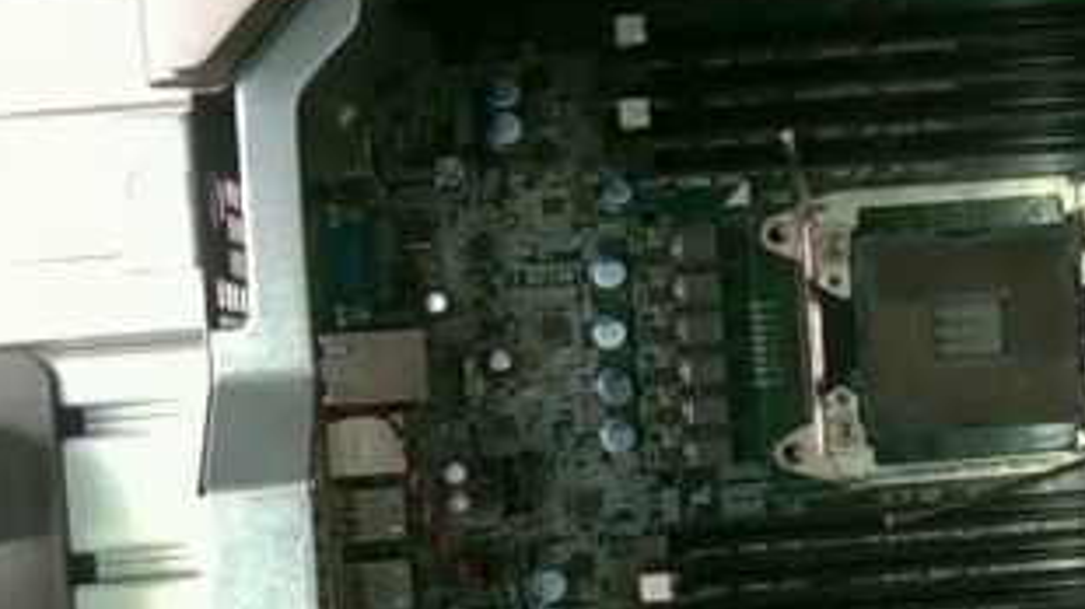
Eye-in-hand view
For the motherboard at (x=911, y=414) to be centred across the width of the image, it must move to the left.
In image terms, the vertical direction the motherboard at (x=911, y=414) must move to reach the processor chip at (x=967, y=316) is up.
Horizontal centring requires the processor chip to move toward the left.
